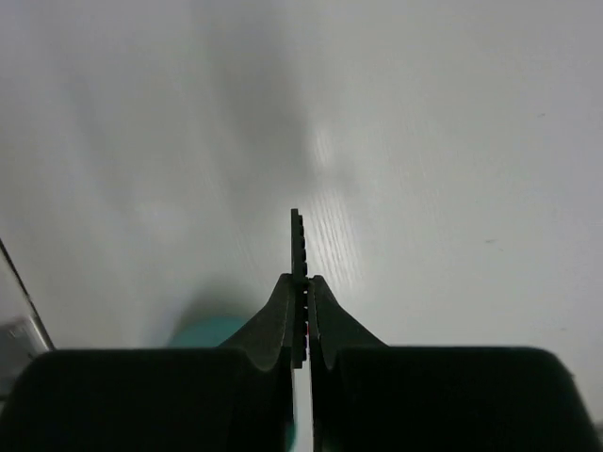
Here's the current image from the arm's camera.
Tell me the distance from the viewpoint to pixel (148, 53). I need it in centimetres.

33.4 cm or so.

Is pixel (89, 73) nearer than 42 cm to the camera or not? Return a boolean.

true

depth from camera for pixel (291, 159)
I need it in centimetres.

About 36.2 cm from the camera.

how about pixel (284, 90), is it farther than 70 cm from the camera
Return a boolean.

false

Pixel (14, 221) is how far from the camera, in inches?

Maybe 14.2 in.

